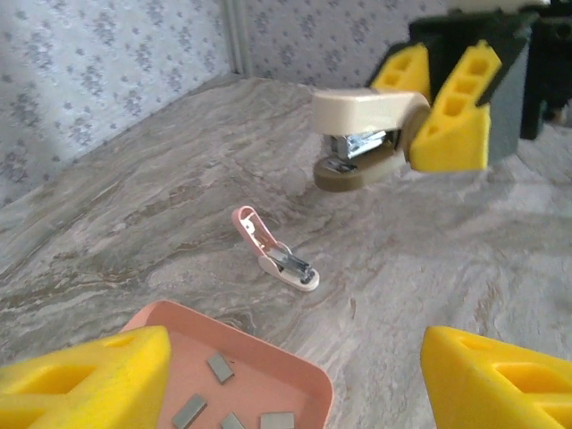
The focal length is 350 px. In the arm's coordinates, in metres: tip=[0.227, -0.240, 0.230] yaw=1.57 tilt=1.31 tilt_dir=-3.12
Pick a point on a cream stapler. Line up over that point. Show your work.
Cream stapler: at (362, 107)
Spot straight below the gripper: below the image
Error right in the image ≈ 0.030 m
Error up in the image ≈ 0.087 m
Image right, in the arm's axes = (cos(yaw), sin(yaw)) = (cos(1.57), sin(1.57)) = (0.001, 1.000)
Image up, in the arm's axes = (-sin(yaw), cos(yaw)) = (-1.000, 0.001)
Move = error right × image right + error up × image up = 0.030 × (0.001, 1.000) + 0.087 × (-1.000, 0.001) = (-0.087, 0.030) m
Goal = tip + move = (0.227, -0.240) + (-0.087, 0.030) = (0.140, -0.210) m
Length of the move = √((-0.087)² + 0.030²) = 0.092 m
Already lined up (within 0.02 m)? 0.092 ≥ 0.02, so no
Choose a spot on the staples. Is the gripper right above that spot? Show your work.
Staples: at (218, 365)
Spot straight below the gripper: below the image
Error right in the image ≈ -0.082 m
Error up in the image ≈ 0.097 m
Image right, in the arm's axes = (cos(yaw), sin(yaw)) = (cos(1.57), sin(1.57)) = (0.001, 1.000)
Image up, in the arm's axes = (-sin(yaw), cos(yaw)) = (-1.000, 0.001)
Move = error right × image right + error up × image up = -0.082 × (0.001, 1.000) + 0.097 × (-1.000, 0.001) = (-0.097, -0.082) m
Goal = tip + move = (0.227, -0.240) + (-0.097, -0.082) = (0.130, -0.322) m
Length of the move = √((-0.097)² + (-0.082)²) = 0.127 m
Lined up (within 0.02 m)? 0.127 ≥ 0.02, so no
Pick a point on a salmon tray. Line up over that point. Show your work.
Salmon tray: at (269, 350)
Spot straight below the gripper: below the image
Error right in the image ≈ -0.033 m
Error up in the image ≈ 0.093 m
Image right, in the arm's axes = (cos(yaw), sin(yaw)) = (cos(1.57), sin(1.57)) = (0.001, 1.000)
Image up, in the arm's axes = (-sin(yaw), cos(yaw)) = (-1.000, 0.001)
Move = error right × image right + error up × image up = -0.033 × (0.001, 1.000) + 0.093 × (-1.000, 0.001) = (-0.093, -0.033) m
Goal = tip + move = (0.227, -0.240) + (-0.093, -0.033) = (0.134, -0.273) m
Length of the move = √((-0.093)² + (-0.033)²) = 0.099 m
Already lined up (within 0.02 m)? 0.099 ≥ 0.02, so no
